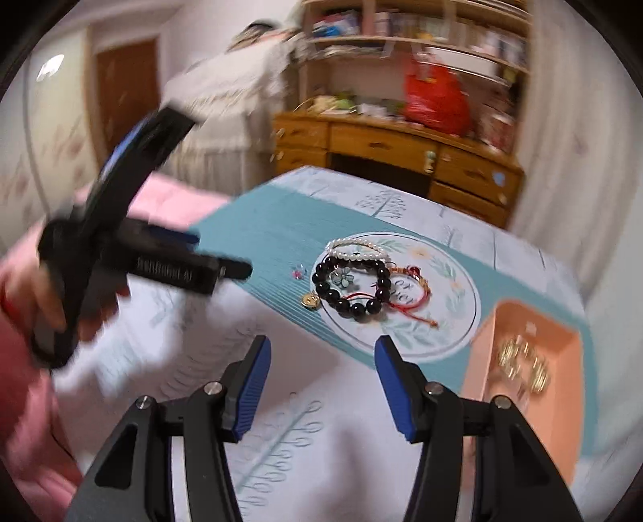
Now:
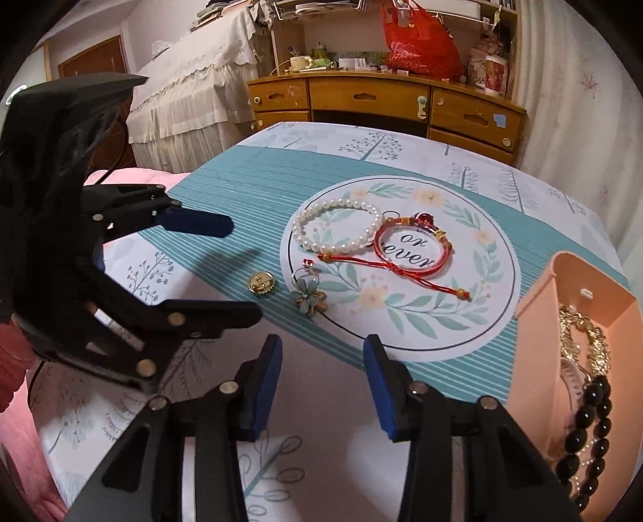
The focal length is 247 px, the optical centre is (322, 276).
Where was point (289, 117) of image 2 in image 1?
[309, 156]
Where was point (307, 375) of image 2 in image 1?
[326, 364]
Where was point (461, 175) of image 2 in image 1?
[449, 235]
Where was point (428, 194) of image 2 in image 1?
[419, 250]
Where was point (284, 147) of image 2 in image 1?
[310, 195]
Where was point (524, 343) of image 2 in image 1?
[474, 358]
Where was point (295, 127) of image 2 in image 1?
[319, 175]
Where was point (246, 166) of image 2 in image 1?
[278, 207]
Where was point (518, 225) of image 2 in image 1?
[487, 277]
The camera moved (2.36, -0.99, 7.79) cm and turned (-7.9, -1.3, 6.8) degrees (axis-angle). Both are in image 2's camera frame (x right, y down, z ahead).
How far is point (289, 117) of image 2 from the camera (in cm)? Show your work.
Match in image 1: (309, 156)
Lens distortion: too large to triangulate
Estimated depth ~ 92.6 cm
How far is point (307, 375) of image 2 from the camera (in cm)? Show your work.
Match in image 1: (326, 364)
Lens distortion: small
Corrected for the turn = (326, 364) rotated by (7.9, 1.3, -6.8) degrees = (339, 326)
Disparity in y = 326 - 375 = -49 px
Pixels from centre = 326 - 276 = 50 px
Depth = (focal length * move down - pixels from centre * move ahead) / disparity = (247 * (-0.99) - 50 * 7.79) / (-49) = (-244.53 - 389.5) / (-49) = -634.03 / (-49) = 12.9 cm
